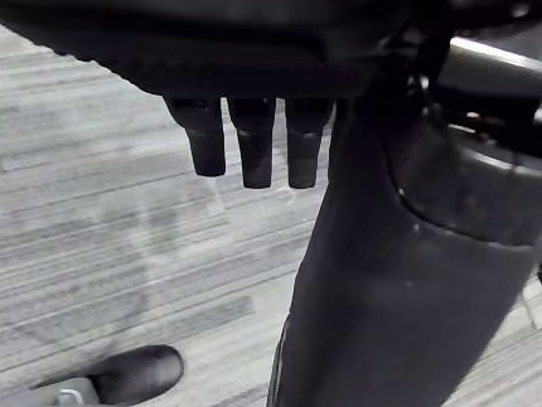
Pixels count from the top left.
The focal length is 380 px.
**Determine whether the point at (x=498, y=405) is positioned at a distance of less than 80 cm from the camera. Answer yes or no.**
Yes

**In this photo, does the point at (x=24, y=228) lie less than 90 cm from the point the shot was taken from? Answer yes or no.**
Yes

**Estimate depth: the point at (x=385, y=245).**
The camera is 5.8 cm from the point at (x=385, y=245).

